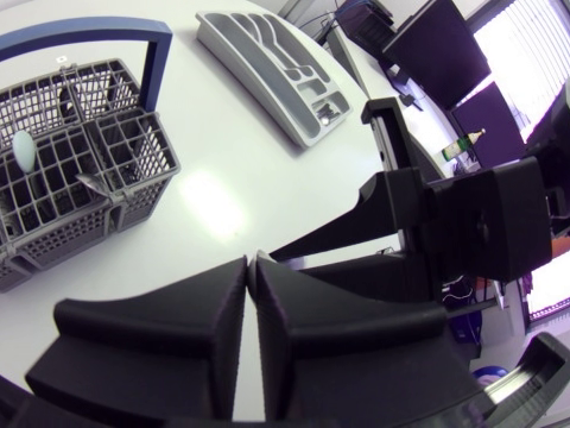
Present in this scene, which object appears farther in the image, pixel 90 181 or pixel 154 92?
pixel 154 92

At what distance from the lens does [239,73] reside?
455 mm

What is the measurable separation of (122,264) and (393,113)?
0.942 feet

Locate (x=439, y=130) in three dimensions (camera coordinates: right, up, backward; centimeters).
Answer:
(102.4, 51.2, -148.2)

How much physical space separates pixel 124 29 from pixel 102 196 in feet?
0.375

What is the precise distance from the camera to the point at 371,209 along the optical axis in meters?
0.125

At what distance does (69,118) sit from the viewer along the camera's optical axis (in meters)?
0.153

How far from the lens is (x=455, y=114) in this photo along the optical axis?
4.361 ft

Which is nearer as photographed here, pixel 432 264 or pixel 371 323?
pixel 371 323

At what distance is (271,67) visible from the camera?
1.613 ft

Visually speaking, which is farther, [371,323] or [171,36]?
[171,36]

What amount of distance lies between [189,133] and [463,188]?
0.359 meters

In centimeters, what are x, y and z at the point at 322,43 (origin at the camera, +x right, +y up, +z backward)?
(23.3, 92.1, -125.5)

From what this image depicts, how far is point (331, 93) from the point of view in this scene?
0.600 m

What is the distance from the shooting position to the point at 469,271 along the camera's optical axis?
0.107m

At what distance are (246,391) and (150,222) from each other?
0.787 ft

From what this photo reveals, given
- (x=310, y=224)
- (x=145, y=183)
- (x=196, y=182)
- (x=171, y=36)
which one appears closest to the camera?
(x=171, y=36)

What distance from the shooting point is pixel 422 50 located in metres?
0.955

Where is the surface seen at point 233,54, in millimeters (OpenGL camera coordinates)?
(-88, 293, -425)

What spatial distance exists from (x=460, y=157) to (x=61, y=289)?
2.010 metres

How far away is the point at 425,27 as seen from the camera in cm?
84.4

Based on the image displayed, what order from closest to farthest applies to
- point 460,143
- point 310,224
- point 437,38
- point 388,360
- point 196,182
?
point 388,360, point 196,182, point 310,224, point 437,38, point 460,143

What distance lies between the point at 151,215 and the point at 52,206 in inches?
5.75
